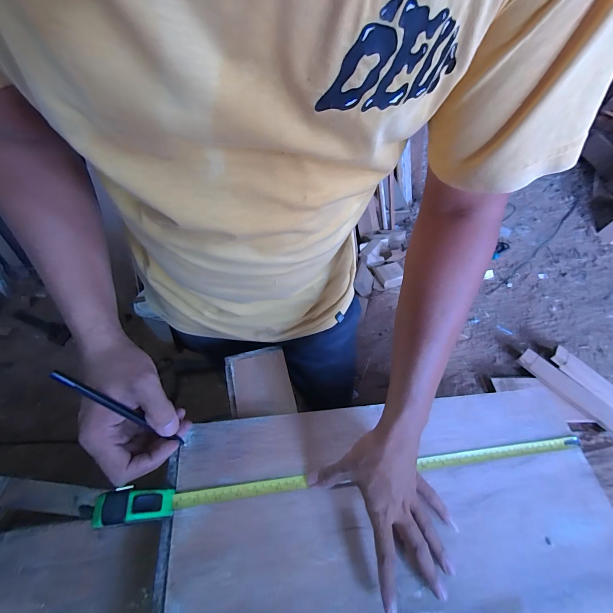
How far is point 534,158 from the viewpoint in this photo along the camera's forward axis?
0.22 m

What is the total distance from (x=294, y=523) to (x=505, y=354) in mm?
1274

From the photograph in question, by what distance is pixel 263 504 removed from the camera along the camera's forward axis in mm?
363

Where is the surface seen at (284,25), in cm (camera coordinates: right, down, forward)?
(-1.1, -13.3, 13.8)

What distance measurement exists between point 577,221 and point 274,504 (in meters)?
2.35

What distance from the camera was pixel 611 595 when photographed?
0.35 m

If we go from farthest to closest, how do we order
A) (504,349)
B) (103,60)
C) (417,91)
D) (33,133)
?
1. (504,349)
2. (33,133)
3. (417,91)
4. (103,60)

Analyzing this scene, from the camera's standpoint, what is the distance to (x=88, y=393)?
0.828 ft

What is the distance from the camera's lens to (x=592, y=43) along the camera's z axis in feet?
0.54

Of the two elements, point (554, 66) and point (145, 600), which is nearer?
point (554, 66)

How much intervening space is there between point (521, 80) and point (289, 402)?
1.434 ft

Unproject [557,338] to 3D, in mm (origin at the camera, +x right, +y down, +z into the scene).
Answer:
(1135, 145, 1317)

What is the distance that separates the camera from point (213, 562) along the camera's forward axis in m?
0.33

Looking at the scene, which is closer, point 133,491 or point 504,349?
point 133,491

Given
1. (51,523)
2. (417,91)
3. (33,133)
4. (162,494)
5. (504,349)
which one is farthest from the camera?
(504,349)

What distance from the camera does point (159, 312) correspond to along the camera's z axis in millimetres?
501

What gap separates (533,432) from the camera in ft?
1.47

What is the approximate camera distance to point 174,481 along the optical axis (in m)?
0.37

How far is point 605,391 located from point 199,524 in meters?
1.52

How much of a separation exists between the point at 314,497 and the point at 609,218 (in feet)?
7.72

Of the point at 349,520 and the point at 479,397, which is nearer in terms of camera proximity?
the point at 349,520

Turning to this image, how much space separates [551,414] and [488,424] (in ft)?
0.39

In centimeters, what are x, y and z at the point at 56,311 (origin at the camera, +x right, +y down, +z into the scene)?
(-119.0, 2.4, 138.5)
